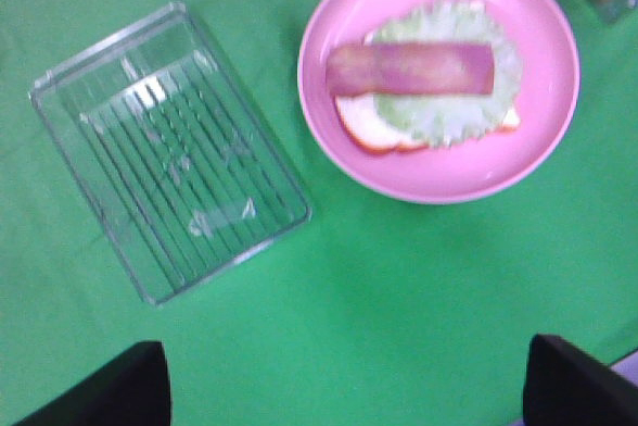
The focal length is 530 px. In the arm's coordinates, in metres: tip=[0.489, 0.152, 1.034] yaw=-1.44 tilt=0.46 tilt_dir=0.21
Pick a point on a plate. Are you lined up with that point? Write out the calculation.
Plate: at (456, 188)
Going straight down, the gripper lands at: (349, 311)
Offset right in the image ≈ 0.080 m
Offset up in the image ≈ 0.095 m
Image right, in the arm's axes = (cos(yaw), sin(yaw)) = (cos(-1.44), sin(-1.44)) = (0.130, -0.991)
Image up, in the arm's axes = (-sin(yaw), cos(yaw)) = (0.991, 0.130)
Move = offset right · image right + offset up · image up = 0.080 · (0.130, -0.991) + 0.095 · (0.991, 0.130) = (0.105, -0.067) m
Goal = tip + move = (0.489, 0.152) + (0.105, -0.067) = (0.594, 0.085) m
Length of the move = √(0.105² + (-0.067)²) = 0.125 m
Lined up (within 0.02 m)? 0.125 ≥ 0.02, so no
